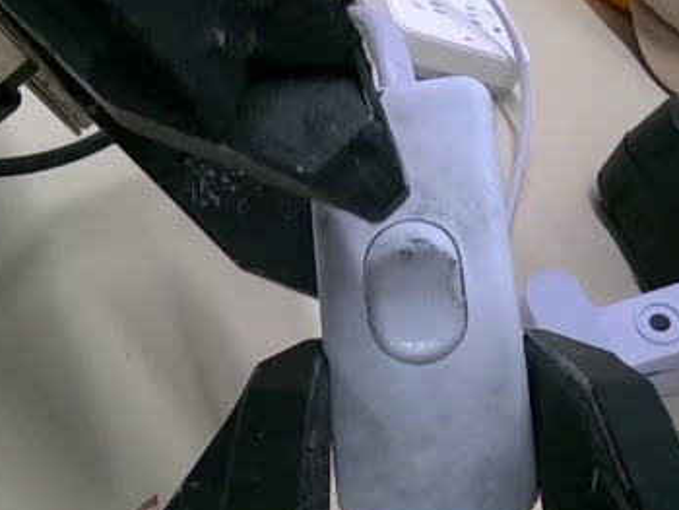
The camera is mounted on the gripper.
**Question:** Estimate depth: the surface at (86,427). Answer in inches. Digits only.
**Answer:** 7.7

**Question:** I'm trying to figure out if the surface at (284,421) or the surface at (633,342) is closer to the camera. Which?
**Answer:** surface at (284,421)

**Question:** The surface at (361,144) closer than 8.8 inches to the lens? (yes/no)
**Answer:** yes

